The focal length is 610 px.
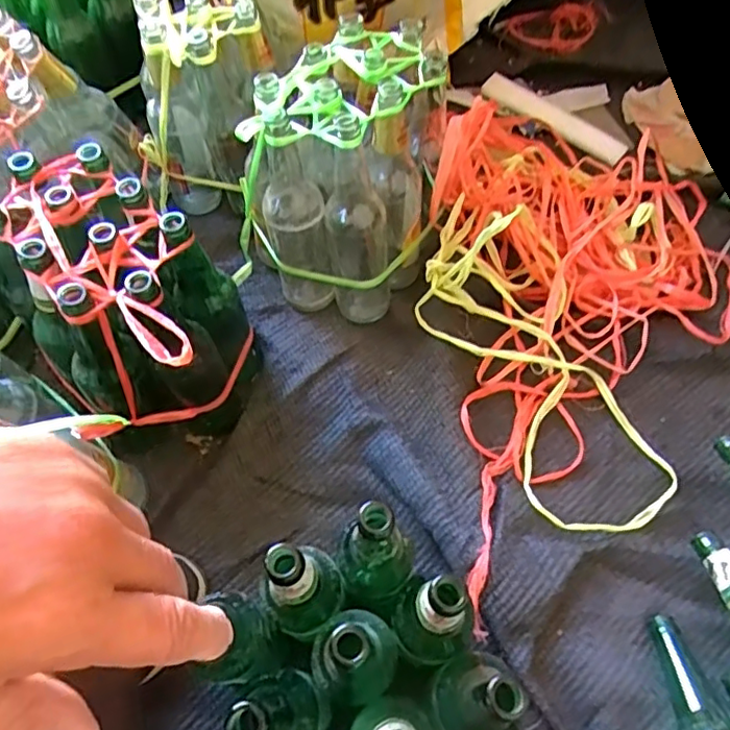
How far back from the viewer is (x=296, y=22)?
0.87m

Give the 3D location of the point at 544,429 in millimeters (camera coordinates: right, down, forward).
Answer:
(208, 74, 708)

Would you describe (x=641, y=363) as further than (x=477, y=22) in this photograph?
No

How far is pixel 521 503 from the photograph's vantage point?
656 mm

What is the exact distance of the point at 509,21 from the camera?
1074mm

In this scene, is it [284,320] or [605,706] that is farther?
[284,320]

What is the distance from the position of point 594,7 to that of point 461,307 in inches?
28.42

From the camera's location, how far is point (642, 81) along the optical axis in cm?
97.3

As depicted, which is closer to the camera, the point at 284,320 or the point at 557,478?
the point at 557,478

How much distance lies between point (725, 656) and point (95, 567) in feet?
2.09

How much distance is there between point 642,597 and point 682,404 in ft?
0.78

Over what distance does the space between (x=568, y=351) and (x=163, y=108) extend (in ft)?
1.90

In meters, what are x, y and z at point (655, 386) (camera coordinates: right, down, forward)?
(0.354, 0.026, 0.743)

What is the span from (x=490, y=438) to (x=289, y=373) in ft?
0.82

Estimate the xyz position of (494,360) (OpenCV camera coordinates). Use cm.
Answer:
(15.4, -0.6, 72.7)

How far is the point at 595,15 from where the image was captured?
1074mm

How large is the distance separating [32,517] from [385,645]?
0.36 m

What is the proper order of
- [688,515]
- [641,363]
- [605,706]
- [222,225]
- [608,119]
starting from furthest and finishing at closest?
1. [608,119]
2. [222,225]
3. [641,363]
4. [688,515]
5. [605,706]

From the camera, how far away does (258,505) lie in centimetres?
69.2

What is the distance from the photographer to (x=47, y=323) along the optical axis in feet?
1.98

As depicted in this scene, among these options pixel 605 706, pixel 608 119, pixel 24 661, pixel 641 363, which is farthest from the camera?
pixel 608 119

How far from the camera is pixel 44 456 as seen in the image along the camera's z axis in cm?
20.1

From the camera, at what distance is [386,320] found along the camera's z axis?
30.26 inches
